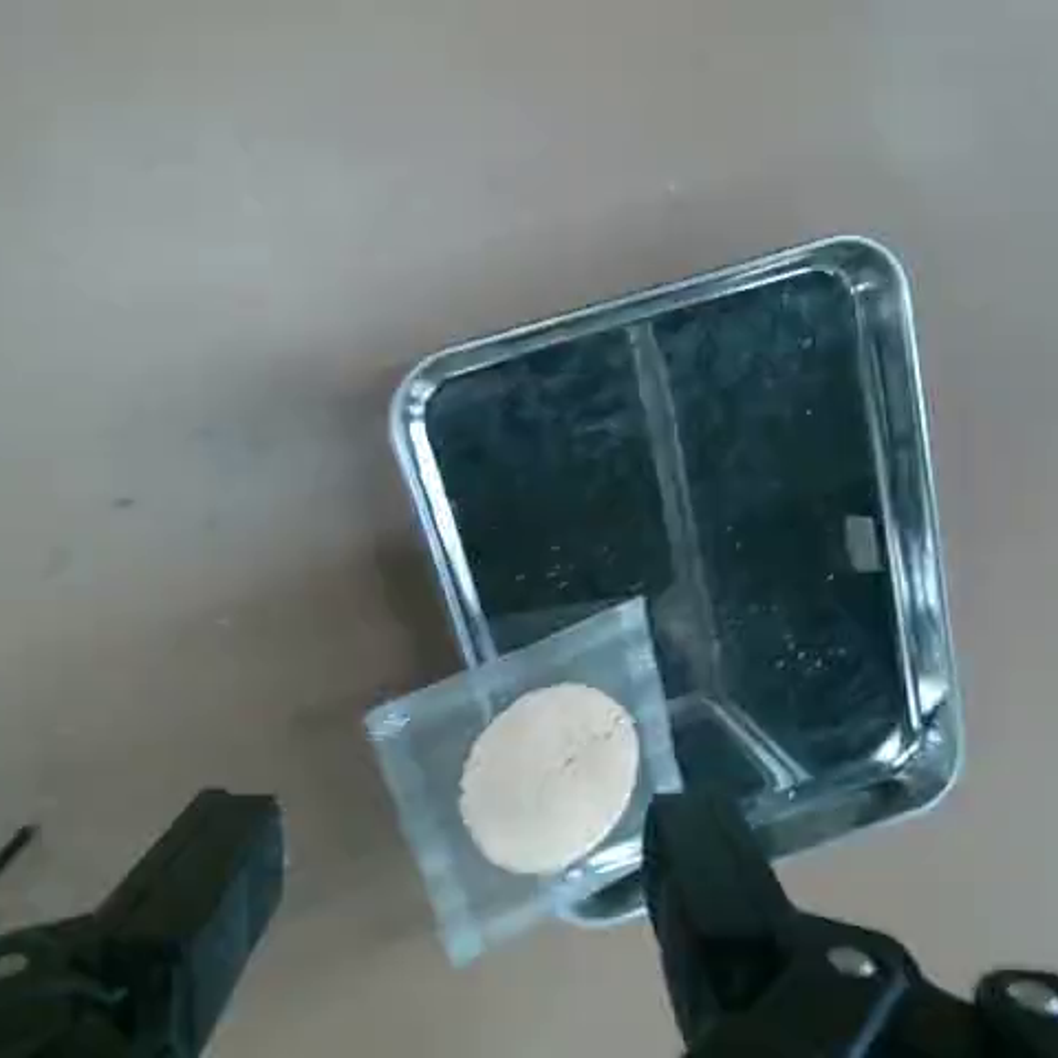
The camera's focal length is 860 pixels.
<question>need width of the shiny metal tray located at (699, 446)
Measure in meters. Digits only.</question>
<answer>0.204</answer>
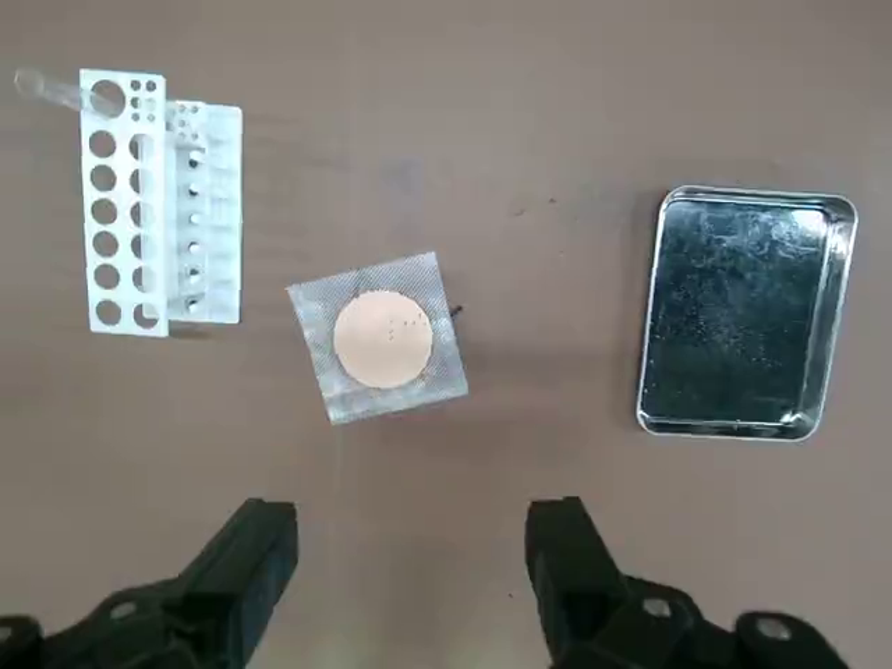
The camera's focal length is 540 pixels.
<question>need width of the shiny silver tray located at (750, 264)
Measure in meters. Digits only.</question>
<answer>0.200</answer>
